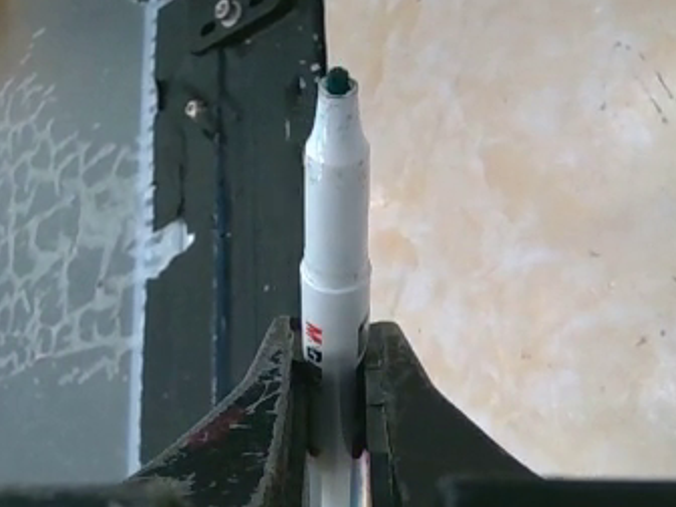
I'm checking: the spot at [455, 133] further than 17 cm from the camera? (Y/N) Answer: Y.
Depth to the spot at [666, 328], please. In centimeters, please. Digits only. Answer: 22.4
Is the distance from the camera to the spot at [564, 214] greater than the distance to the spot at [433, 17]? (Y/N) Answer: N.
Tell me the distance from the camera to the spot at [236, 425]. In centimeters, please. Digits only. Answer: 9.5
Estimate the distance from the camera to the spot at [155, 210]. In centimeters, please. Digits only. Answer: 40.0
